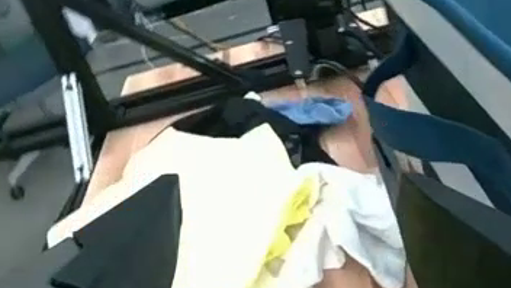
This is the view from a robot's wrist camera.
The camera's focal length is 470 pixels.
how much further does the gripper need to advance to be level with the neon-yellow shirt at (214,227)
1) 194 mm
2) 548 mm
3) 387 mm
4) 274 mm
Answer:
4)
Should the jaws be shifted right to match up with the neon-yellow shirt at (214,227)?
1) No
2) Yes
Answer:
1)
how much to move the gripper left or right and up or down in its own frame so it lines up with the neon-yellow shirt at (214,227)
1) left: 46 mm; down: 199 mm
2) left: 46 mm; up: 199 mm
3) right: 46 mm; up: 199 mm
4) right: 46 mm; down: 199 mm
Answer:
1)
